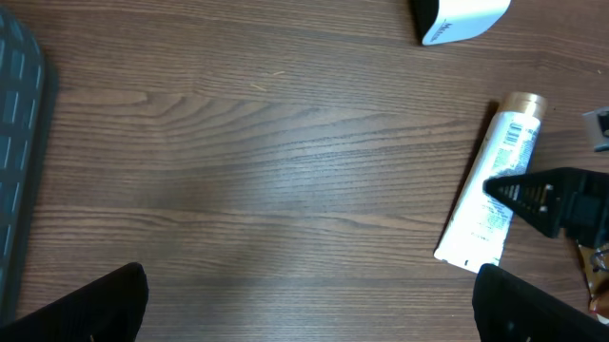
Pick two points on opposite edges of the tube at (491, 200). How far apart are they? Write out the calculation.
Real size: about 21.4 cm
Opposite edges: (462, 267), (537, 95)
Apparent size = sqrt((537 - 462)^2 + (267 - 95)^2) = 188 px
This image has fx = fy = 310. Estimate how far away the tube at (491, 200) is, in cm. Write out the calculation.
Depth = focal length * real size / apparent size = 310 * 21.4 / 188 = 35.3 cm
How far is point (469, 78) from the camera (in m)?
0.387
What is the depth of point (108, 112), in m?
0.317
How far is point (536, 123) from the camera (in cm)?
34.5
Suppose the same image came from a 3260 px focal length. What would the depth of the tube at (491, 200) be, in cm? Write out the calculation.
Depth = focal length * real size / apparent size = 3260 * 21.4 / 188 = 371.1 cm
